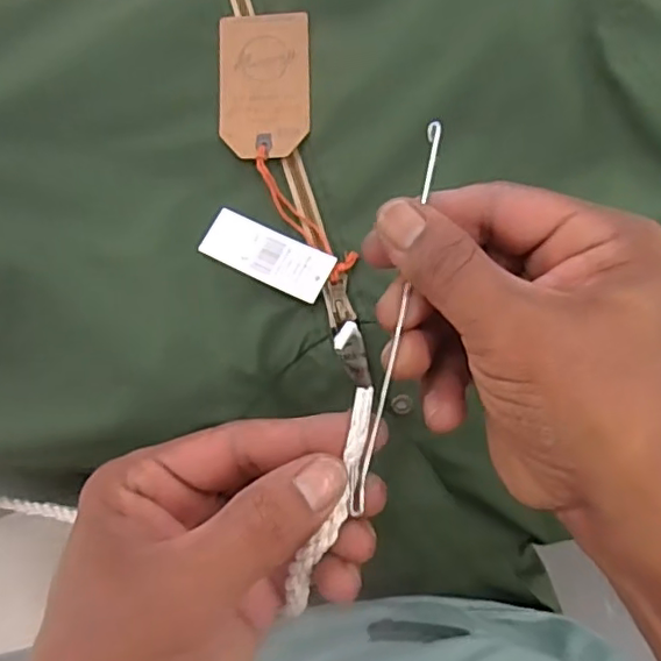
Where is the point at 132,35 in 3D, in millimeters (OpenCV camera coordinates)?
(-132, -197, 443)

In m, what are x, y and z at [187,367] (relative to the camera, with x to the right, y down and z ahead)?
(-0.084, 0.022, 0.394)

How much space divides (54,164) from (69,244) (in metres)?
0.056

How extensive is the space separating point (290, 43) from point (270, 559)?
353mm

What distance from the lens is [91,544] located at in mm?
202

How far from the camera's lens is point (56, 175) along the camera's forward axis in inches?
16.21

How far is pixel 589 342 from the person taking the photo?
0.182 m

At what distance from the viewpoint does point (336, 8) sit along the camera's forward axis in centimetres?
43.8

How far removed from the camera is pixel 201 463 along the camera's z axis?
216 millimetres

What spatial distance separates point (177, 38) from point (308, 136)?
11.4cm

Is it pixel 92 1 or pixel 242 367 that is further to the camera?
pixel 92 1

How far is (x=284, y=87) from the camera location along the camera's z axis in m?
0.434

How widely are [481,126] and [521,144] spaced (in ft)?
0.089

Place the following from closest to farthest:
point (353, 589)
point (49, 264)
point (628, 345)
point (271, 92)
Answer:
1. point (628, 345)
2. point (353, 589)
3. point (49, 264)
4. point (271, 92)

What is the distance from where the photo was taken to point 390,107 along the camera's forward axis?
0.419 metres

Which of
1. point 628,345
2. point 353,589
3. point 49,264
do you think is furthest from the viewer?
point 49,264

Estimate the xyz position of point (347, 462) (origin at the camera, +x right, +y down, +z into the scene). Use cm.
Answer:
(0.5, 4.1, 21.0)

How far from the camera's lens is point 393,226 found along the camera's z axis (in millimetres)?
212

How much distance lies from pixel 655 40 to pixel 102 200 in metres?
0.345

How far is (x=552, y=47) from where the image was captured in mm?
402

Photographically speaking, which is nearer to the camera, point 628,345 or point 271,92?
point 628,345

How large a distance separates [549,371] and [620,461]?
3.0cm

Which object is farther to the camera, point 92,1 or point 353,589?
point 92,1
